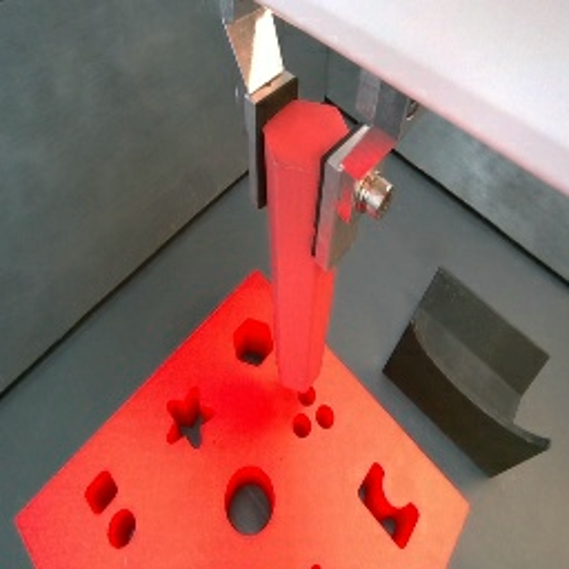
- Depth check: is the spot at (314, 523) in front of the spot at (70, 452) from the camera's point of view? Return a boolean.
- True
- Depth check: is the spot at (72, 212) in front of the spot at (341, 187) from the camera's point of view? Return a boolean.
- False
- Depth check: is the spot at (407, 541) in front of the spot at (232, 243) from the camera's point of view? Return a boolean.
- True
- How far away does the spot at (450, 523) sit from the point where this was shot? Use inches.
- 9.9 inches
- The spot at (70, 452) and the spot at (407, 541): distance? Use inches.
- 11.0 inches
